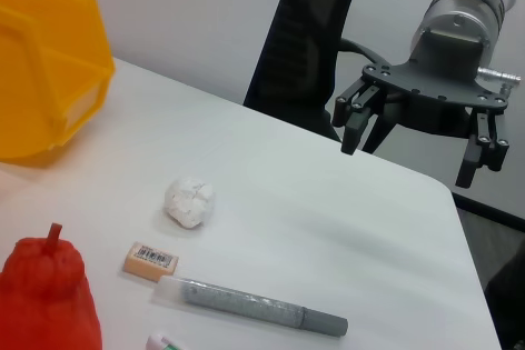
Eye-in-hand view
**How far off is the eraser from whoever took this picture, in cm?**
44.4

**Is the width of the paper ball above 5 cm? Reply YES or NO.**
NO.

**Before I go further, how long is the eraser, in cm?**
3.3

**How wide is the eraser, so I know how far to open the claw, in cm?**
2.2

